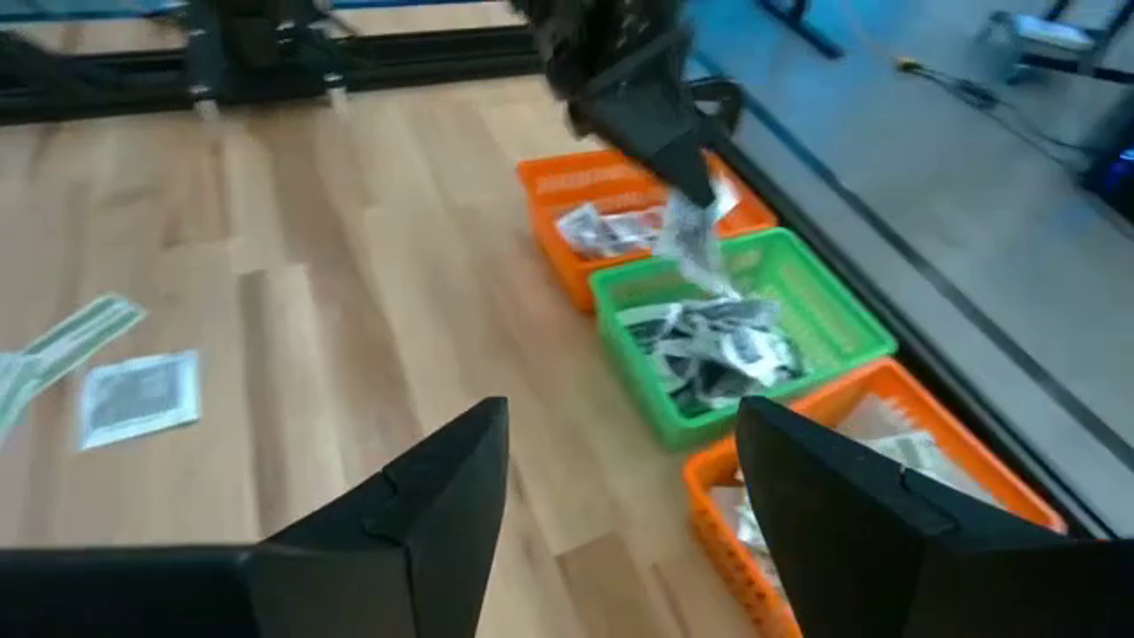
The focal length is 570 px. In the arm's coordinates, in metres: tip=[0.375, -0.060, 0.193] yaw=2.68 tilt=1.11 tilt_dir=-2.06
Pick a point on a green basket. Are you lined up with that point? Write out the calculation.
Green basket: pixel (776, 272)
Going straight down, the gripper lands: below the image
Error right in the image ≈ 0.136 m
Error up in the image ≈ 0.235 m
Image right, in the arm's axes = (cos(yaw), sin(yaw)) = (cos(2.68), sin(2.68)) = (-0.895, 0.445)
Image up, in the arm's axes = (-sin(yaw), cos(yaw)) = (-0.445, -0.895)
Move = error right × image right + error up × image up = 0.136 × (-0.895, 0.445) + 0.235 × (-0.445, -0.895) = (-0.226, -0.150) m
Goal = tip + move = (0.375, -0.060) + (-0.226, -0.150) = (0.149, -0.210) m
Length of the move = √((-0.226)² + (-0.150)²) = 0.271 m
Lined up (within 0.02 m)? 0.271 ≥ 0.02, so no
